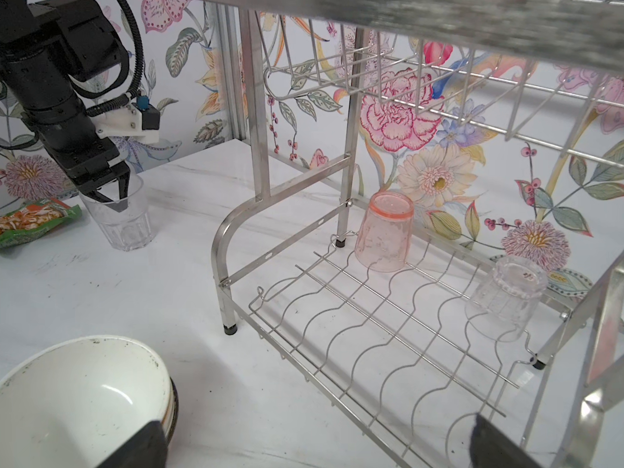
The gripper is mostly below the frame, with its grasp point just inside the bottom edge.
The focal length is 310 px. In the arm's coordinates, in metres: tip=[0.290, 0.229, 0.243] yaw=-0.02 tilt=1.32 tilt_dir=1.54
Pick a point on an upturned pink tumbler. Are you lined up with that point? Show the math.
Upturned pink tumbler: pixel (384, 233)
Where the gripper would land, going straight down: below the image
Offset right in the image ≈ 0.094 m
Offset up in the image ≈ 0.266 m
Image right, in the arm's axes = (cos(yaw), sin(yaw)) = (cos(-0.02), sin(-0.02)) = (1.000, -0.020)
Image up, in the arm's axes = (-sin(yaw), cos(yaw)) = (0.020, 1.000)
Move = offset right × image right + offset up × image up = 0.094 × (1.000, -0.020) + 0.266 × (0.020, 1.000) = (0.099, 0.264) m
Target = tip + move = (0.290, 0.229) + (0.099, 0.264) = (0.389, 0.493) m
Distance to move = √(0.099² + 0.264²) = 0.282 m
Lined up (within 0.02 m)? 0.282 ≥ 0.02, so no
